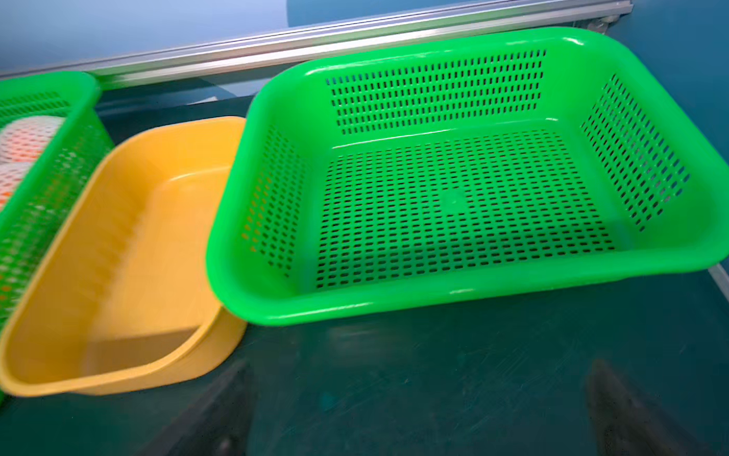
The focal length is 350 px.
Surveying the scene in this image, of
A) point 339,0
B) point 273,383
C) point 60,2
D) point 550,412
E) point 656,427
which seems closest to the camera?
point 656,427

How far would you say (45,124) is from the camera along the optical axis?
0.44m

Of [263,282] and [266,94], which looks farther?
[266,94]

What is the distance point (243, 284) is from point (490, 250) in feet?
0.69

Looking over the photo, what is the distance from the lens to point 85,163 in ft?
1.36

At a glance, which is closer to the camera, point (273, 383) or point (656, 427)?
point (656, 427)

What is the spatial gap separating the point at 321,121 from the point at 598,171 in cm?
30.7

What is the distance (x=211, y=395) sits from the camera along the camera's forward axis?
0.09 m

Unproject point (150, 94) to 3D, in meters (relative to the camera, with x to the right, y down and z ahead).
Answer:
(-0.301, -0.183, 0.533)

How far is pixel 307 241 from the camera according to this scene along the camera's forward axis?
374 millimetres

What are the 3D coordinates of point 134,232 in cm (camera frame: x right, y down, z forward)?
(-24.2, 0.1, 41.8)

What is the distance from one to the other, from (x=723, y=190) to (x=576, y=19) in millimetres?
273

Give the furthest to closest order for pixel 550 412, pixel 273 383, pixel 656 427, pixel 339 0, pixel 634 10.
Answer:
pixel 339 0
pixel 634 10
pixel 273 383
pixel 550 412
pixel 656 427

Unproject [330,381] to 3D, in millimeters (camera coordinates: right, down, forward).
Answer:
(-24, 113, 306)

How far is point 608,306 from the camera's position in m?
0.28

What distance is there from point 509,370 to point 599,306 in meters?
0.10

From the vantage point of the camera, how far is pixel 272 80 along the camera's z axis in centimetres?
37.0

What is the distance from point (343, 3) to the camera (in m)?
0.44

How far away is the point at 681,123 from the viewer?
9.34 inches

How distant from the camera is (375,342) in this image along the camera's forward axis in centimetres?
31.4

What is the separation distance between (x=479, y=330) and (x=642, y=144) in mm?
209

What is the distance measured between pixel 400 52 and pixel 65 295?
14.45 inches

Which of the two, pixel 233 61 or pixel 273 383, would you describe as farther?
pixel 233 61
